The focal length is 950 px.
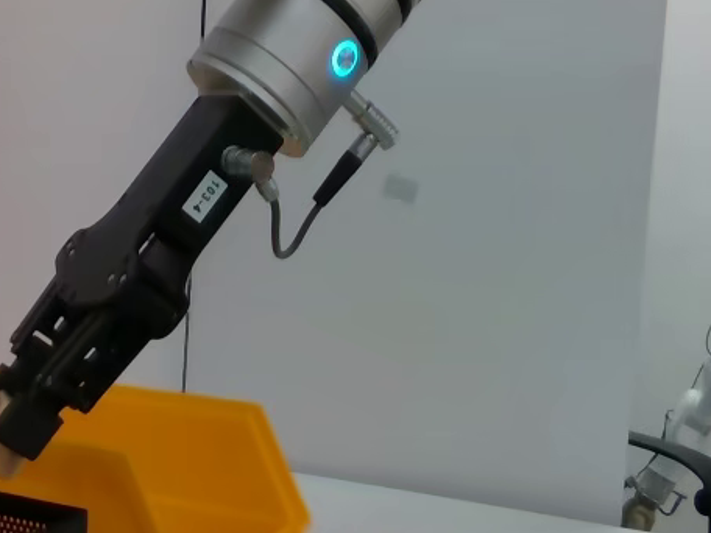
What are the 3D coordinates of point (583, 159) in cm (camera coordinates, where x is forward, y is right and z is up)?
(78.7, 18.3, 8.6)

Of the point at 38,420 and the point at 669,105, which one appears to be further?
the point at 669,105

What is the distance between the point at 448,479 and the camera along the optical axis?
819 mm

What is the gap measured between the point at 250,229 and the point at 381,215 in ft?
0.409

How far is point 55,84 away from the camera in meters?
0.684

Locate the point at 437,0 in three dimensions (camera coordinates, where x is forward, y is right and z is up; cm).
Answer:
(81.7, 6.8, 22.3)

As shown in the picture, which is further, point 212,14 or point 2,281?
point 212,14

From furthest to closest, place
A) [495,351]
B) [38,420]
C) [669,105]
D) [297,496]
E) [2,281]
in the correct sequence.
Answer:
1. [669,105]
2. [495,351]
3. [2,281]
4. [297,496]
5. [38,420]

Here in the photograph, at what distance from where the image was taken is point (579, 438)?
2.595ft

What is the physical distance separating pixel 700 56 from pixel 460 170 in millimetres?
1677

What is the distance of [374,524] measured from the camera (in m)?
0.709

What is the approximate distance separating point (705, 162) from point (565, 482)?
1666 mm

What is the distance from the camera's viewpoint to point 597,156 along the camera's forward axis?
784mm

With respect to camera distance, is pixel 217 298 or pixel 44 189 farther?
pixel 217 298

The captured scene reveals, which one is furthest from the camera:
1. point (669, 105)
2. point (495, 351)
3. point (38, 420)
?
point (669, 105)

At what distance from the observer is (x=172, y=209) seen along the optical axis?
356 mm

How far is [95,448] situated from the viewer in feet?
1.297

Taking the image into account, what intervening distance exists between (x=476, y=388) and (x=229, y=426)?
1.123 ft

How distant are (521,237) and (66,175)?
36.9 cm

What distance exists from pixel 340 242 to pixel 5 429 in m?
0.517

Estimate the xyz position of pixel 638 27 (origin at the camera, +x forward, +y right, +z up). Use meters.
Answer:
(0.777, 0.221, 0.187)

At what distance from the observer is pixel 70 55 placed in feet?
2.296

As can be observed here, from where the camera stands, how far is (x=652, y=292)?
231.4cm
